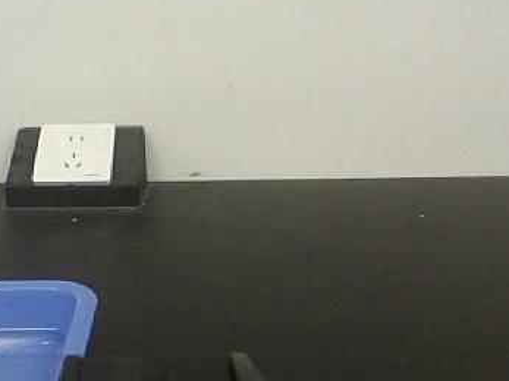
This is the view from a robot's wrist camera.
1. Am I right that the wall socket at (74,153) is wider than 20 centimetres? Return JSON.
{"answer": false}
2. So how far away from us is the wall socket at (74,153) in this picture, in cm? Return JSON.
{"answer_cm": 80.2}
